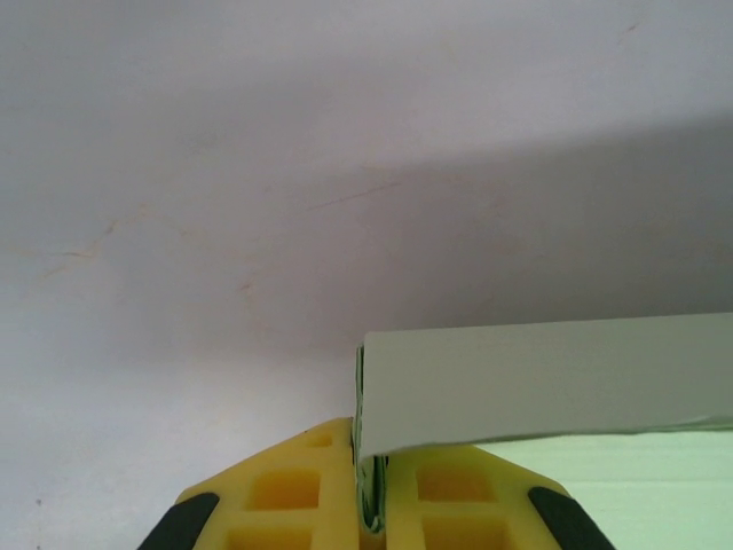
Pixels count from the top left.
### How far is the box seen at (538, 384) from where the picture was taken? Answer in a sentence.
It's about 2.8 inches away.

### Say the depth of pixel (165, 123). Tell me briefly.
Roughly 4.8 inches from the viewpoint.

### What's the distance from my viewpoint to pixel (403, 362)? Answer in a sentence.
Its depth is about 3.2 inches.

